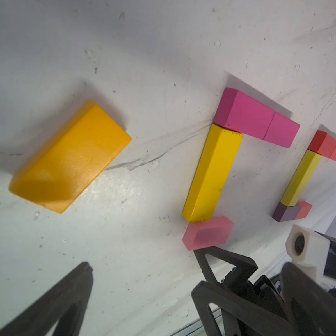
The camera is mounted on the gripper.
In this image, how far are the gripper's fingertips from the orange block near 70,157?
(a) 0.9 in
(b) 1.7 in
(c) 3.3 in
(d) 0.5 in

c

